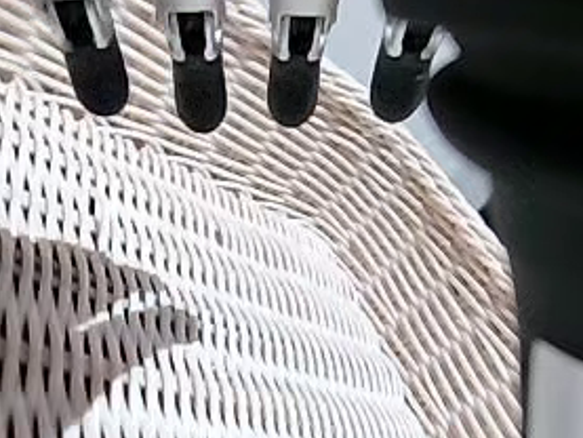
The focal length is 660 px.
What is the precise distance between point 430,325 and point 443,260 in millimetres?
31

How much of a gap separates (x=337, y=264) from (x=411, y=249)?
0.035 meters

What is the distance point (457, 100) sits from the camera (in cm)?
6.9

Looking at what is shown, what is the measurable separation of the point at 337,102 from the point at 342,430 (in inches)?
5.73

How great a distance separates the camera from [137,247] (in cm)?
21.5

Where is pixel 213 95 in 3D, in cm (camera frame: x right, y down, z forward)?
(-1.9, -2.9, 15.9)

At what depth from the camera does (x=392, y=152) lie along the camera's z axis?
0.325 m

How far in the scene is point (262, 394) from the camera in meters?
0.207

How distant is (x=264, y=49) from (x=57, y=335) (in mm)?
155

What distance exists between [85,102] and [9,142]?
0.227 ft

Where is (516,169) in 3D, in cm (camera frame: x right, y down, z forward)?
(2.0, -0.4, 6.4)

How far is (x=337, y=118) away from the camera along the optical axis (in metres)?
0.306

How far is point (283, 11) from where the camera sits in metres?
0.148

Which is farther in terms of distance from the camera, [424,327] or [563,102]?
[424,327]

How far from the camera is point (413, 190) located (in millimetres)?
321

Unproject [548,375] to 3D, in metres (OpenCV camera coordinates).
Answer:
(0.027, 0.017, 0.074)

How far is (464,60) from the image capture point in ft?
0.222

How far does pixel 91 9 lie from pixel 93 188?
101 mm

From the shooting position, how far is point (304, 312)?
0.263 meters
